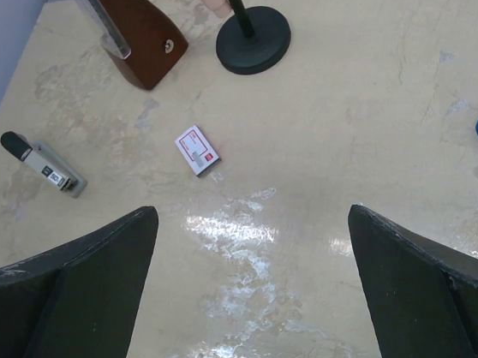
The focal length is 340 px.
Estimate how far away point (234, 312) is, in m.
0.387
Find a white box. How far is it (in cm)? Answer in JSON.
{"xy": [193, 144], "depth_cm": 46.6}
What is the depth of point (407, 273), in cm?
9.3
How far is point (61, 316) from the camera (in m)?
0.078
